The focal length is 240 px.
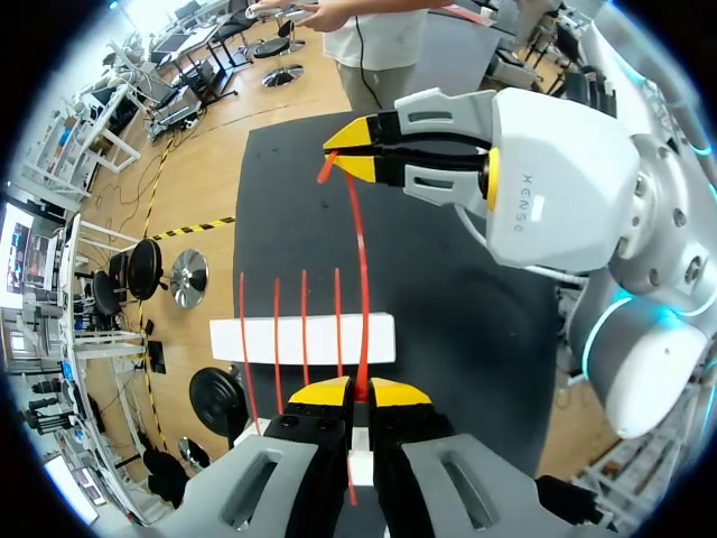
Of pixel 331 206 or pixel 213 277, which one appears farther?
pixel 213 277

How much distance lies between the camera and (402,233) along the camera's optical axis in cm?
43.0

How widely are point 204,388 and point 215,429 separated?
196 mm

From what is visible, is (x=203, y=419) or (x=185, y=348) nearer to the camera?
(x=203, y=419)

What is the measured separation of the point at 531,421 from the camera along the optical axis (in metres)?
0.37

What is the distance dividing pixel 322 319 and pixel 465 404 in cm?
32.8

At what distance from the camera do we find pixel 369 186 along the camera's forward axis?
44.3cm

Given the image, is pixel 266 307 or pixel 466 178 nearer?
pixel 466 178

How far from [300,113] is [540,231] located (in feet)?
5.90

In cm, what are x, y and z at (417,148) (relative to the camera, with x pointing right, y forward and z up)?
(11.5, 45.1, 27.8)

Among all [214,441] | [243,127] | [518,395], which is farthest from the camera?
[243,127]

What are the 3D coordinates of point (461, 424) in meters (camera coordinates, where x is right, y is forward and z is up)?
(0.194, 0.382, -0.295)

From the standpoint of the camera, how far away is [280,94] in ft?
4.60

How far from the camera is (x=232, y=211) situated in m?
1.28

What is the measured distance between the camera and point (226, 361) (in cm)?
118.6

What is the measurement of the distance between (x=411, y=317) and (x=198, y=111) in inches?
97.76

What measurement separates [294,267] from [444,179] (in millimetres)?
345

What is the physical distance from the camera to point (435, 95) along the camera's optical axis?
102mm

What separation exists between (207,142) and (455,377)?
2139 mm

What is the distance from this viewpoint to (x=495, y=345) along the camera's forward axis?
0.40 meters

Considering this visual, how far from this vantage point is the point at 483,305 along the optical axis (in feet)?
1.34

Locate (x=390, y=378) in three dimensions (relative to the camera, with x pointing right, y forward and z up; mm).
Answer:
(47, 399, -182)

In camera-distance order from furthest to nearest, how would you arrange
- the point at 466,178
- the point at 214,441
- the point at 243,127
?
the point at 243,127 > the point at 214,441 > the point at 466,178
